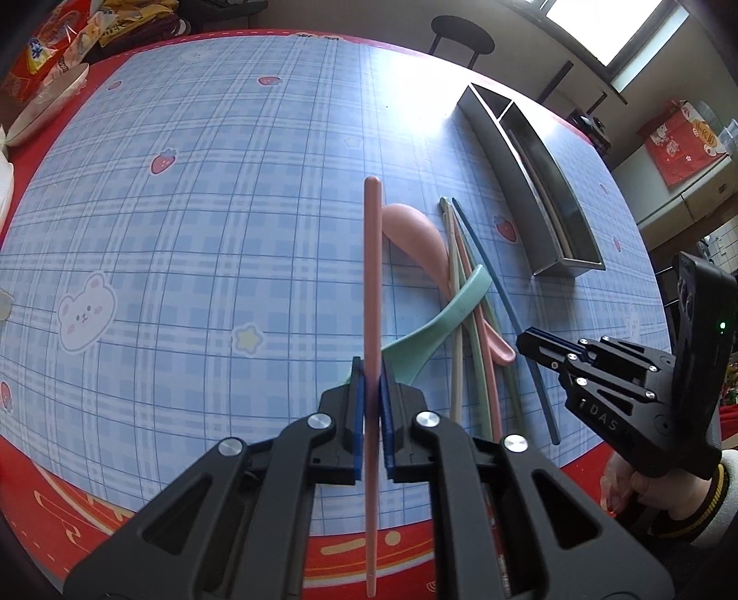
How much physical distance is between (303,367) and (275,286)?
0.054 m

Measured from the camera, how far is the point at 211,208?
179 millimetres

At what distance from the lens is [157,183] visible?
0.173m

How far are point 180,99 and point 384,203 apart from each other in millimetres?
270

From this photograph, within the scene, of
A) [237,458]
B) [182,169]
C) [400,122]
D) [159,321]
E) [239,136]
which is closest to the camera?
[237,458]

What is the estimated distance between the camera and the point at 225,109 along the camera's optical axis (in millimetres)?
217

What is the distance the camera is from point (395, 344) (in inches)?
6.30

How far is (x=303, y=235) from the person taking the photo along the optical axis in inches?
7.56

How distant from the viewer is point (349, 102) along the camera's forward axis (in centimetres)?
26.0

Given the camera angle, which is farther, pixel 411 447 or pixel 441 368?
pixel 441 368

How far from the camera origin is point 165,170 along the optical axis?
179 mm

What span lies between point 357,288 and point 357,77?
0.963 feet

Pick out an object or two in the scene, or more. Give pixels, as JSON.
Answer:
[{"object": "black round stool", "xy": [461, 36]}]

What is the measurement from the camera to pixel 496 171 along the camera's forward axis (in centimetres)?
27.8

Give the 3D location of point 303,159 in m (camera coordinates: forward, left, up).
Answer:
(0.215, 0.055, 0.115)

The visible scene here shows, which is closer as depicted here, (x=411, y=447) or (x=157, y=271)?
(x=411, y=447)

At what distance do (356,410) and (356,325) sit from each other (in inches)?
3.93

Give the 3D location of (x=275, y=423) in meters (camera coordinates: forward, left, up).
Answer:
(0.147, 0.054, -0.073)
